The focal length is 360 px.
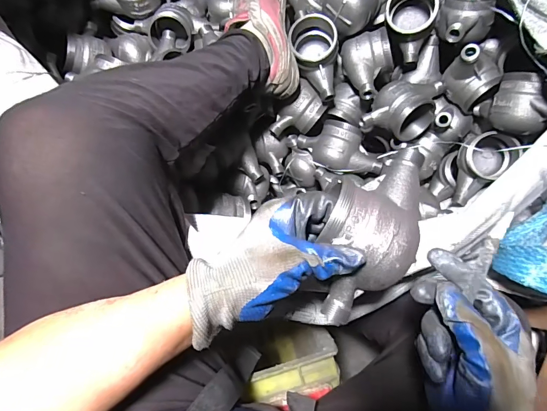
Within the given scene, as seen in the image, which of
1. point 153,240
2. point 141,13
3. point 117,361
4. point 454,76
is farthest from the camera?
point 141,13

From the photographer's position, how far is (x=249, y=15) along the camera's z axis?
0.501 meters

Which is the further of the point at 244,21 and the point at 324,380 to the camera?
the point at 244,21

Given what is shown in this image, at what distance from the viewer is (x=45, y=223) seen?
0.838 ft

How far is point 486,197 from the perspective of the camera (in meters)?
0.437

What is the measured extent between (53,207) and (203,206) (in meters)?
0.364

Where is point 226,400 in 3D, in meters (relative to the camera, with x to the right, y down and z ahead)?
(-0.042, 0.173, 0.320)

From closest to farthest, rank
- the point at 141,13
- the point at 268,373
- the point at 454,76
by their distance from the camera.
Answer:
the point at 268,373 < the point at 454,76 < the point at 141,13

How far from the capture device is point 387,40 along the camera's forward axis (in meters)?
0.591

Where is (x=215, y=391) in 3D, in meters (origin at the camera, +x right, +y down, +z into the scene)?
(-0.052, 0.167, 0.322)

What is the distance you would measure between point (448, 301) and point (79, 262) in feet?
0.926

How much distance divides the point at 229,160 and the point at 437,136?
373mm

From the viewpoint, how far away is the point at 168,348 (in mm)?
264

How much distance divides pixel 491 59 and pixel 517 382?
20.71 inches

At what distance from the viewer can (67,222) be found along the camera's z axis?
0.259 m

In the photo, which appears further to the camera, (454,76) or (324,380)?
(454,76)

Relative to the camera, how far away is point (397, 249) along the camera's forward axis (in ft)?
0.908

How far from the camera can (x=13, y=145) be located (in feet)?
0.839

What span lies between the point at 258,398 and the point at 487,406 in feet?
0.933

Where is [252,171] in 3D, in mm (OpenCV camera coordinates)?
(-37, -60, 636)

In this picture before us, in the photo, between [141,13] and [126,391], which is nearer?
[126,391]

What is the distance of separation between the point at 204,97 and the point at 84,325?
0.856ft

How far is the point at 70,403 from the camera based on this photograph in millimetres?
239
